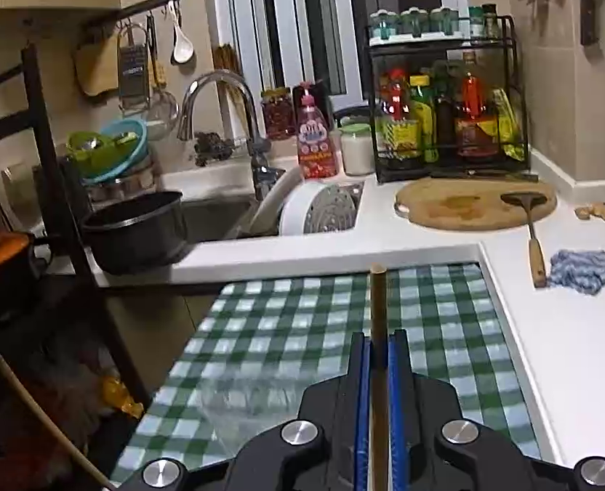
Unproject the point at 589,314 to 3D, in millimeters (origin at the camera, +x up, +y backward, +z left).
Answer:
(-91, -480, -362)

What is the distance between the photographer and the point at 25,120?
2.391 ft

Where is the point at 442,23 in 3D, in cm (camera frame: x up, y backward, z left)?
(56.6, -99.0, -33.7)

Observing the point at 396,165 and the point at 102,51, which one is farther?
the point at 102,51

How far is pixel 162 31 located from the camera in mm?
1254

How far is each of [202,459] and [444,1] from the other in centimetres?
130.1

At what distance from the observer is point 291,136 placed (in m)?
1.320

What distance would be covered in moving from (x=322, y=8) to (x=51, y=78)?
905mm

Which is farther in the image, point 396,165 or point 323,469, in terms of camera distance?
point 396,165

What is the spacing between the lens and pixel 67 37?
4.099 ft

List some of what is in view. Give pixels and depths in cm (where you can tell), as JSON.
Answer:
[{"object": "green-checked counter", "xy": [451, 315], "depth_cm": 64.4}, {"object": "clear plastic holder", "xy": [240, 402]}]

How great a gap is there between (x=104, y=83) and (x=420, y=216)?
1.141 meters

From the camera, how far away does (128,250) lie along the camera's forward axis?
2.696 ft

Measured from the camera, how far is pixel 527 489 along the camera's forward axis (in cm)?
5.9

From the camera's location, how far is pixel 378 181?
3.816 ft

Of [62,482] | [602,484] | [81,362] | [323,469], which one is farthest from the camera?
[81,362]

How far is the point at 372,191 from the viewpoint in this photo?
3.613ft

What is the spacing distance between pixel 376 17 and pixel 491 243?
674mm
